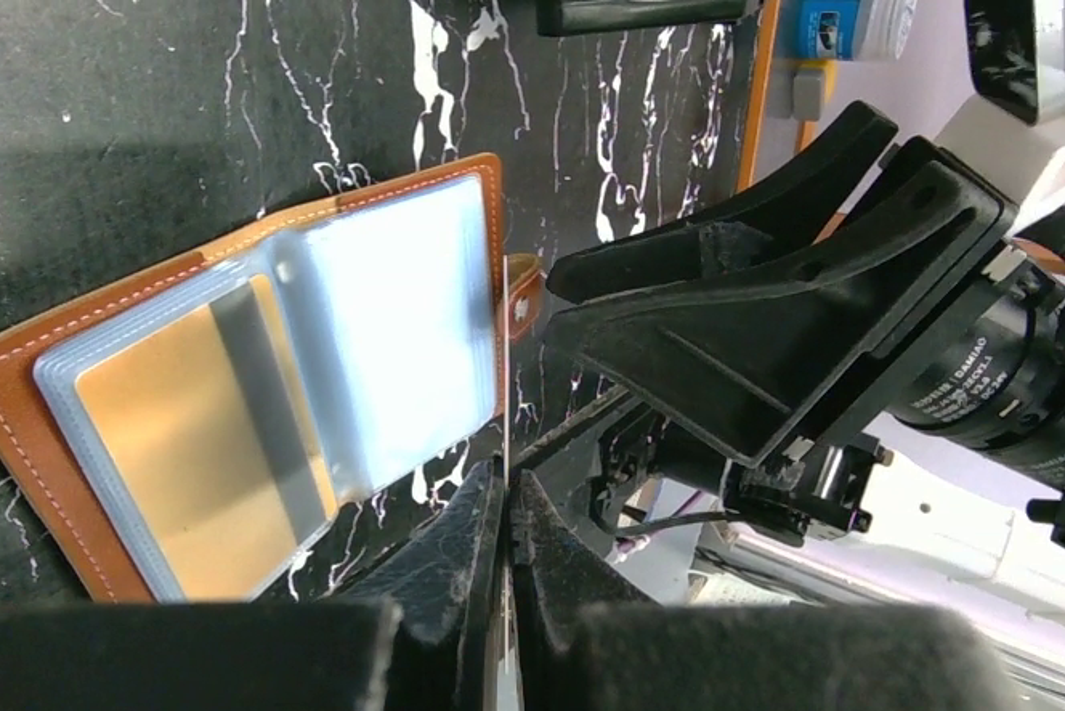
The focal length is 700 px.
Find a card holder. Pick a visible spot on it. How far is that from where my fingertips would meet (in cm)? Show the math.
Where the fingertips would meet: pixel (502, 475), depth ≈ 14.9 cm
Card holder: pixel (183, 408), depth ≈ 16.7 cm
Forward = object depth - fingertip depth = 16.7 - 14.9 = 1.8 cm
Right of the fingertips ≈ -7.7 cm
Down from the fingertips ≈ -1.4 cm
Straight-line distance = √(forward² + right² + down²) = √(1.8² + (-7.7)² + (-1.4)²) = 8.0 cm
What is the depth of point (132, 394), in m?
0.15
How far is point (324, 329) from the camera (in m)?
0.20
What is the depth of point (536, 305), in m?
0.26
